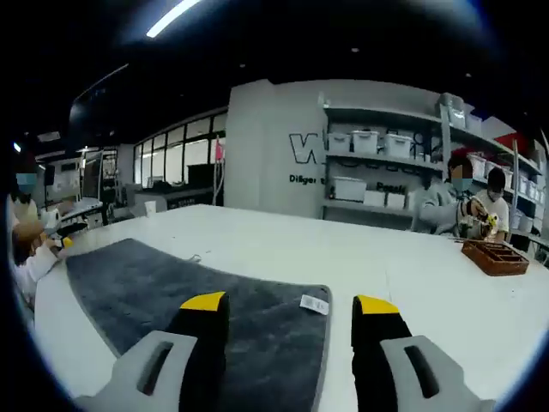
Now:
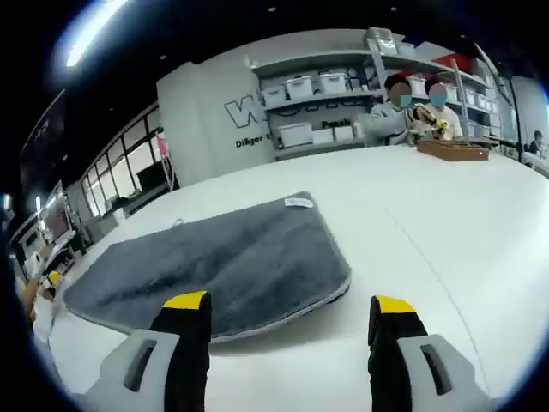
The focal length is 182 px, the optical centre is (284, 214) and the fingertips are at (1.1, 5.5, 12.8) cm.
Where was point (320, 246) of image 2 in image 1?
[309, 370]
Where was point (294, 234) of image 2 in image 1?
[293, 345]
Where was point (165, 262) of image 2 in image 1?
[164, 301]
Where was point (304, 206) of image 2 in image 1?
[318, 312]
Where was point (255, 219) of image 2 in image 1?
[265, 304]
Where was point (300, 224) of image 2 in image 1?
[305, 332]
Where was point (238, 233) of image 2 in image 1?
[241, 311]
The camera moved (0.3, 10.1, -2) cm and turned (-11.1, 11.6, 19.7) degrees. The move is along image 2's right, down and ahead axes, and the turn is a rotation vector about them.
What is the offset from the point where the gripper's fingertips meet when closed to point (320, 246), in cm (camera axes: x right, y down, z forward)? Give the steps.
In image 1: (309, 370)
Lens distortion: too large to triangulate
Estimated depth ≈ 20.9 cm
Right of the camera = (x − centre x) × depth ÷ focal length = (320 − 284) × 20.9 ÷ 182 = 4.1 cm
Down from the camera = (y − centre y) × depth ÷ focal length = (246 − 214) × 20.9 ÷ 182 = 3.7 cm
Offset = (right, down, depth) − fingertips = (4.1, 3.7, 20.9) − (1.1, 5.5, 12.8) = (3.0, -1.8, 8.1) cm
Between the fingers? no
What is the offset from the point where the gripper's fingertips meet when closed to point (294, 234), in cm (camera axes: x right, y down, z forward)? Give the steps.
In image 1: (293, 345)
Lens distortion: too large to triangulate
Estimated depth ≈ 25.0 cm
Right of the camera = (x − centre x) × depth ÷ focal length = (294 − 284) × 25.0 ÷ 182 = 1.4 cm
Down from the camera = (y − centre y) × depth ÷ focal length = (234 − 214) × 25.0 ÷ 182 = 2.7 cm
Offset = (right, down, depth) − fingertips = (1.4, 2.7, 25.0) − (1.1, 5.5, 12.8) = (0.3, -2.8, 12.2) cm
Between the fingers? no
